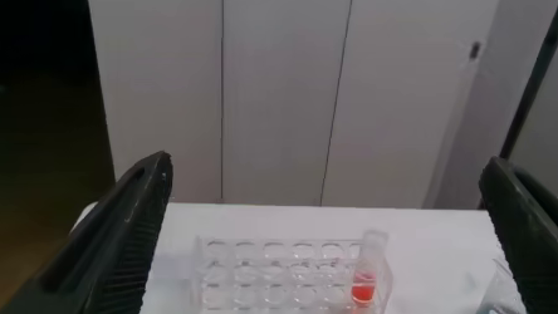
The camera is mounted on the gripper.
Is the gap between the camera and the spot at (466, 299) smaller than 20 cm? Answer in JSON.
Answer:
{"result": false}
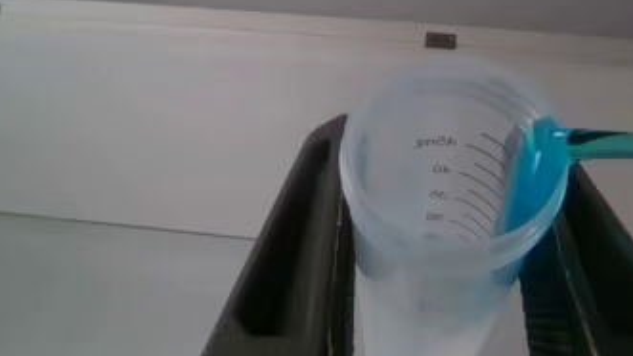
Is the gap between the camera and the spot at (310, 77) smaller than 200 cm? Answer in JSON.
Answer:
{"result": true}
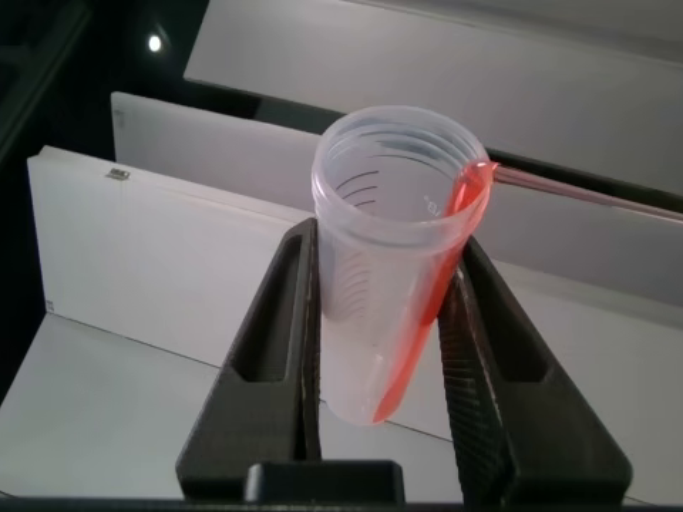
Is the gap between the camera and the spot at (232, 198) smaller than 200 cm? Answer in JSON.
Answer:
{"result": true}
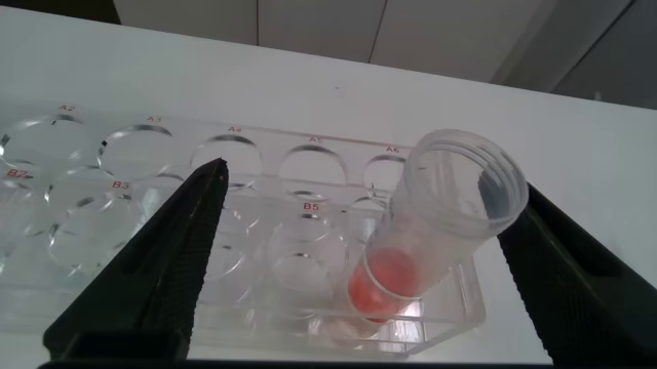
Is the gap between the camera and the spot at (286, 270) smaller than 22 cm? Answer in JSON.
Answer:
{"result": true}
